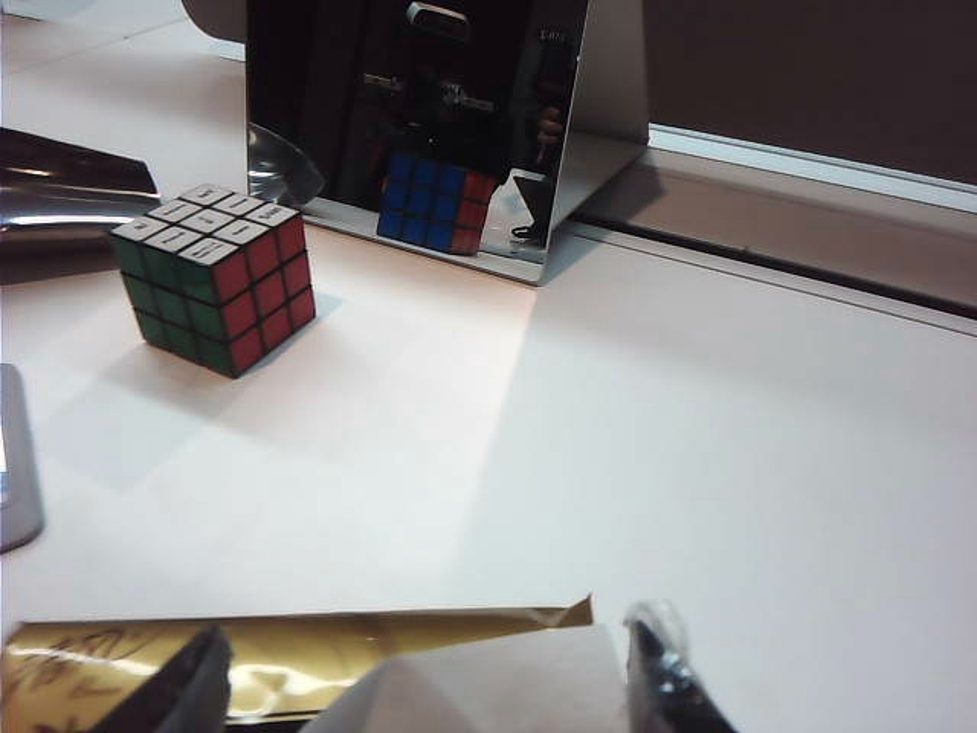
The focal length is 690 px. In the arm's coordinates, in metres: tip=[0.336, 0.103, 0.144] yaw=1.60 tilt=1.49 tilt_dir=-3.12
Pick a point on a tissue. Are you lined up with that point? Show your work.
Tissue: pixel (489, 684)
Where the gripper would land if lowered vertically: (433, 677)
Error right in the picture ≈ 0.008 m
Error up in the picture ≈ 0.002 m
Picture right, in the arm's axes = (cos(yaw), sin(yaw)) = (cos(1.60), sin(1.60)) = (-0.029, 1.000)
Picture up, in the arm's axes = (-sin(yaw), cos(yaw)) = (-1.000, -0.029)
Move = error right * picture right + error up * picture up = 0.008 * (-0.029, 1.000) + 0.002 * (-1.000, -0.029) = (-0.002, 0.008) m
Target = tip + move = (0.336, 0.103) + (-0.002, 0.008) = (0.334, 0.111) m
Length of the move = sqrt((-0.002)^2 + 0.008^2) = 0.008 m
Lined up (within 0.02 m)? 0.008 < 0.02, so yes
